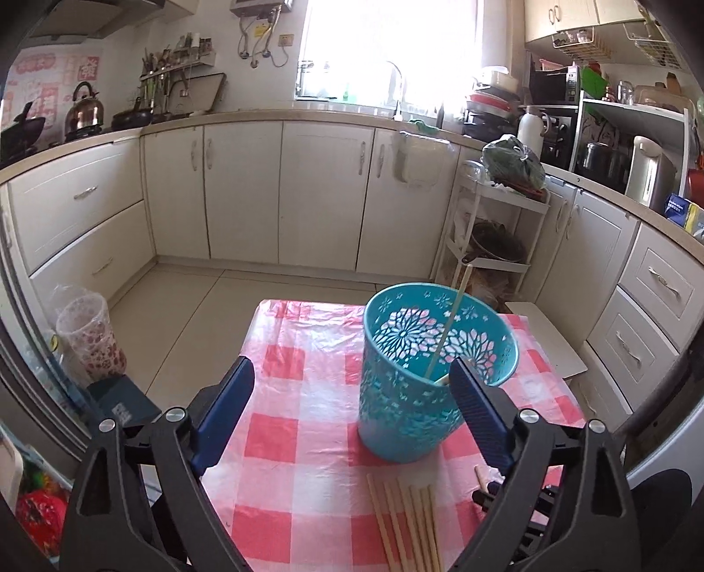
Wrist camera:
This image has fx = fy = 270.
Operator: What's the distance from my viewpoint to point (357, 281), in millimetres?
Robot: That's 1356 mm.
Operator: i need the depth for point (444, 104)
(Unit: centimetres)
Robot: Estimated at 121.0 cm.
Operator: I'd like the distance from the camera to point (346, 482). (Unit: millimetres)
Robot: Approximately 221 mm.
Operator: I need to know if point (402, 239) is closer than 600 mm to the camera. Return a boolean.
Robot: False
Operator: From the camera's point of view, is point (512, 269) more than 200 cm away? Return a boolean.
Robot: False
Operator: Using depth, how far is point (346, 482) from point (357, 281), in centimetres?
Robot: About 115.6 cm.
